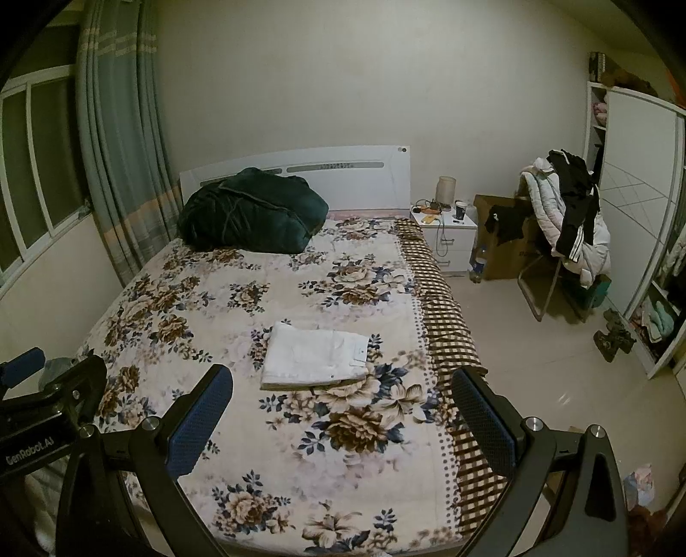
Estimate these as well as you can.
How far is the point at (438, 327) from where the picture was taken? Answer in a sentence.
The z-distance from the camera to the point at (438, 327) is 86.0 centimeters.

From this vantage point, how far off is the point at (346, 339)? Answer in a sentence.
The distance from the camera to the point at (346, 339) is 81.6 centimeters.

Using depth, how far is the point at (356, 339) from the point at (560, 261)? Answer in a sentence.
The point at (356, 339) and the point at (560, 261) are 137.7 centimeters apart.

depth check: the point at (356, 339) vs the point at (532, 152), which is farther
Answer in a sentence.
For the point at (356, 339) versus the point at (532, 152), the deeper object is the point at (532, 152).

